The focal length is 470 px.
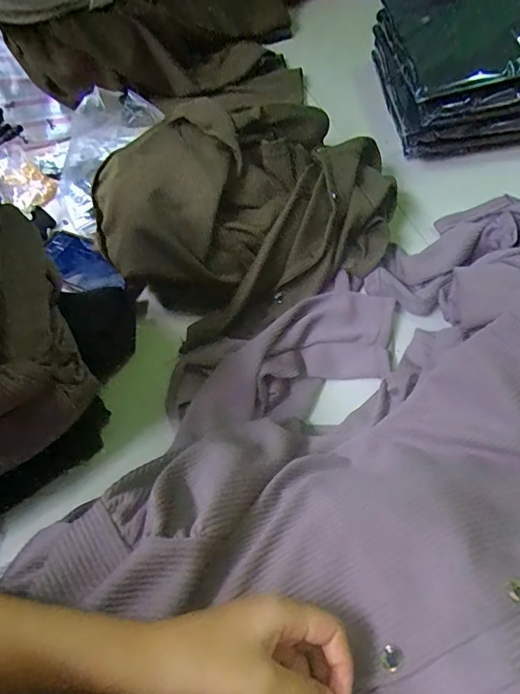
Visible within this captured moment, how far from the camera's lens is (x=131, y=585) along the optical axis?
10.97 inches

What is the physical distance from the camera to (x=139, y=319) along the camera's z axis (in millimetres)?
579

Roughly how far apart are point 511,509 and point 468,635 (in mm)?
89

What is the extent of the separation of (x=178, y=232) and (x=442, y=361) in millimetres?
302

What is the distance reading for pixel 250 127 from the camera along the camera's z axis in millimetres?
531

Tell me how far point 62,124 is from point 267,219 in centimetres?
46.3

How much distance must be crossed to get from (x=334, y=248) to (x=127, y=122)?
36.5cm

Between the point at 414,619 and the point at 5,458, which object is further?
the point at 5,458

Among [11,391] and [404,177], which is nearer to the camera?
[11,391]

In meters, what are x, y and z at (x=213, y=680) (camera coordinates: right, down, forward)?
(-0.021, 0.149, 0.215)

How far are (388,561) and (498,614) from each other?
64mm

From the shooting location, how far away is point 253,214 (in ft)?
1.71

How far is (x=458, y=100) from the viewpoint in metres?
0.56

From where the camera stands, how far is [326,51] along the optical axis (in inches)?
31.88

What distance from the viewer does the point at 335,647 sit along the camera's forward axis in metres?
0.26

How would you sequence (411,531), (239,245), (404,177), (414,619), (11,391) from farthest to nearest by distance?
(404,177), (239,245), (11,391), (411,531), (414,619)

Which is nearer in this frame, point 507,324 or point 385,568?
point 385,568

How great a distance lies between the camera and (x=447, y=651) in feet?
0.86

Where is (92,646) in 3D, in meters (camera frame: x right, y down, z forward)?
(-0.079, 0.141, 0.228)

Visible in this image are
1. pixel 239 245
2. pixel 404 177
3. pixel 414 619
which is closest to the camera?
pixel 414 619

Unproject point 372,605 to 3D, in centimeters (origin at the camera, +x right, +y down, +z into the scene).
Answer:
(6.7, 15.4, 28.4)

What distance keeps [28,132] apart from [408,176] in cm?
59.7

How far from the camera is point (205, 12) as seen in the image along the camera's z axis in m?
0.75
